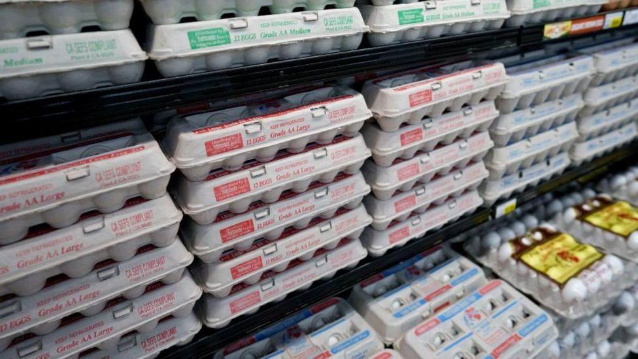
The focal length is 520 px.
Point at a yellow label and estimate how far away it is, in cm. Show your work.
Pixel: (560, 257)
Edges: (520, 259), (602, 255)
Apparent span = √((602 - 520)² + (259 - 255)²) = 82 px
True span ≈ 15.9 cm
Distance = focal length × true span / apparent span = 520 × 15.9 / 82 = 100.8 cm
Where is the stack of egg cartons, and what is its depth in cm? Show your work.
Pixel: (270, 196)
Edges: (205, 324), (327, 88)
Apparent span = √((327 - 205)² + (324 - 88)²) = 266 px
True span ≈ 37.7 cm
Distance = focal length × true span / apparent span = 520 × 37.7 / 266 = 73.7 cm
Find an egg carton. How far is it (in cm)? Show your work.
Pixel: (252, 39)
Edges: (146, 51), (366, 27)
Apparent span = √((366 - 146)² + (51 - 27)²) = 221 px
True span ≈ 27.4 cm
Distance = focal length × true span / apparent span = 520 × 27.4 / 221 = 64.5 cm
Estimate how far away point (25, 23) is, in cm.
54.3
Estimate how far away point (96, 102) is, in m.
0.574
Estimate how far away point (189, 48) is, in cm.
60.3
